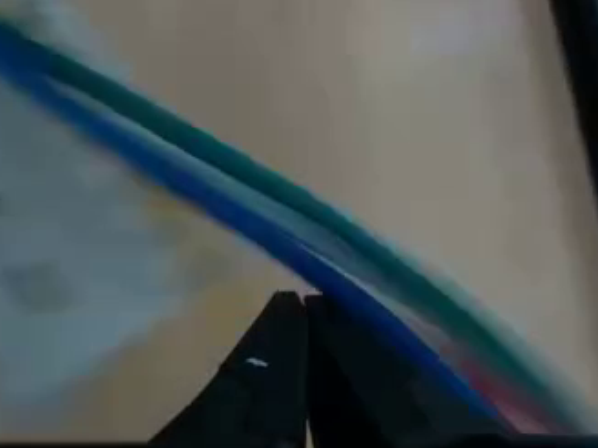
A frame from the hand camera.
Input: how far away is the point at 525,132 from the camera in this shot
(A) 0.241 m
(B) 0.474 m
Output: A
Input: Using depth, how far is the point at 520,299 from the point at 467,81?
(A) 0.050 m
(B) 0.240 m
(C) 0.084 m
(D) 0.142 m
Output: C
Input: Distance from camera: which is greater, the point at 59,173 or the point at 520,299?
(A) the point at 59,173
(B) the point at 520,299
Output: B
